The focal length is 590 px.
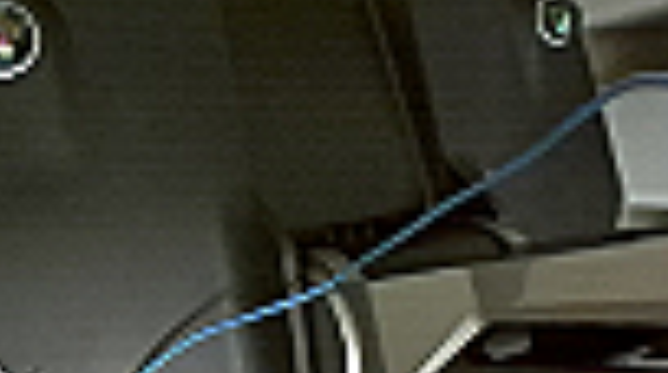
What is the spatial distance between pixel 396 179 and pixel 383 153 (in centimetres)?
2.7

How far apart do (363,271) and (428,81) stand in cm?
23.3

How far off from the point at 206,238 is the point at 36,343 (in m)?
0.136

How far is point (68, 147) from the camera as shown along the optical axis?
1.327ft

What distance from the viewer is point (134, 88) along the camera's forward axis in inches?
16.94

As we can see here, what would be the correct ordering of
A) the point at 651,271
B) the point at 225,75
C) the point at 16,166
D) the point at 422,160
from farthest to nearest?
the point at 422,160 → the point at 225,75 → the point at 16,166 → the point at 651,271

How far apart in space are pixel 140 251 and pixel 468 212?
298 millimetres

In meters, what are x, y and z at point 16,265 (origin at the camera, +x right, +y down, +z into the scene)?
(-0.215, 0.054, 0.379)

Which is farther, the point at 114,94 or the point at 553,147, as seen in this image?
the point at 553,147

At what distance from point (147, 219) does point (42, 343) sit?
10.9cm

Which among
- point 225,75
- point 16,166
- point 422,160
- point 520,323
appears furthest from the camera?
point 422,160

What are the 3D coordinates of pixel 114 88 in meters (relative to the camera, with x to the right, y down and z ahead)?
(-0.163, -0.073, 0.424)

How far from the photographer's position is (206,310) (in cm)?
42.2

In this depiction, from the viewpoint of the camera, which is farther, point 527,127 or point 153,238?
point 527,127

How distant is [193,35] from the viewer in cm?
45.6

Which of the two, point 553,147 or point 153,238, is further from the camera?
point 553,147

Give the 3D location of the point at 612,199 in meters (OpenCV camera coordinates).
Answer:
(0.291, 0.014, 0.676)

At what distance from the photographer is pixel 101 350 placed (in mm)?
390

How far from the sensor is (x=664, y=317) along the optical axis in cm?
24.7

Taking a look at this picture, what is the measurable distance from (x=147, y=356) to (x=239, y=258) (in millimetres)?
95

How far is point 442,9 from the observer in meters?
0.594

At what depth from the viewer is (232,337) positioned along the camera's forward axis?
423mm

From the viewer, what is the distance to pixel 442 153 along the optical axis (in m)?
0.567
